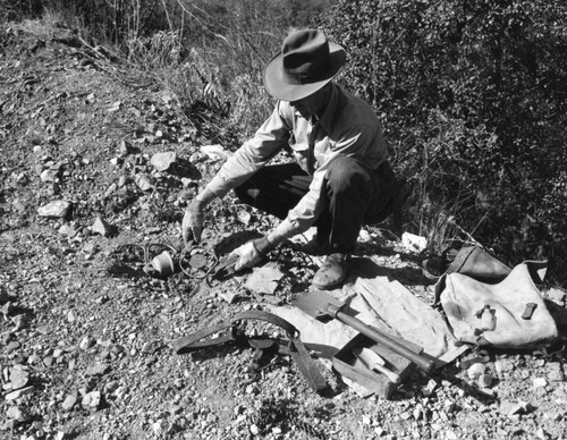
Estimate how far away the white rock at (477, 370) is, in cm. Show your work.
Opposite edges: (466, 371), (485, 371)
Actual size ≈ 8.5 cm
Size in the image = 485 − 466 = 19 px
Focal length ≈ 630 px
Depth = focal length × actual size / size in the image = 630 × 8.5 / 19 = 281.8 cm
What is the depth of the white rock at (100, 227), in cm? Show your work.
Opposite edges: (99, 216), (99, 234)
Actual size ≈ 10.8 cm
Size in the image = 234 − 216 = 18 px
Depth = focal length × actual size / size in the image = 630 × 10.8 / 18 = 378.0 cm
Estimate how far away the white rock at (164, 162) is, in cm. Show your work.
Opposite edges: (150, 161), (175, 161)
Actual size ≈ 17.2 cm
Size in the image = 175 − 150 = 25 px
Depth = focal length × actual size / size in the image = 630 × 17.2 / 25 = 433.4 cm
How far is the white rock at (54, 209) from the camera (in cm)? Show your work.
Opposite edges: (37, 209), (69, 209)
Actual size ≈ 19.6 cm
Size in the image = 69 − 37 = 32 px
Depth = focal length × actual size / size in the image = 630 × 19.6 / 32 = 385.9 cm
